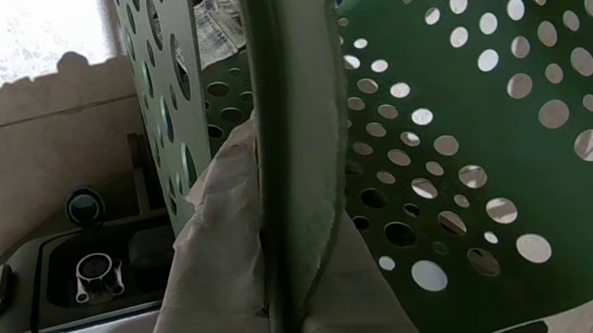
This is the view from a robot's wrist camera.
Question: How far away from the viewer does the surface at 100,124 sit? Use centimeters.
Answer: Estimated at 52 cm.

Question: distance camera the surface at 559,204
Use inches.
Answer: The camera is 10 in from the surface at 559,204.

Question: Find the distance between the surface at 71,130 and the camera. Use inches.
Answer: Approximately 20 in.

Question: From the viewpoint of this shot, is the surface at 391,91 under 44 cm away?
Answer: yes

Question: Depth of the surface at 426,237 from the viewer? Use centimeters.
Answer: I'd say 25 cm.

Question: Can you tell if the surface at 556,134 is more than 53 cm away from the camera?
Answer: no

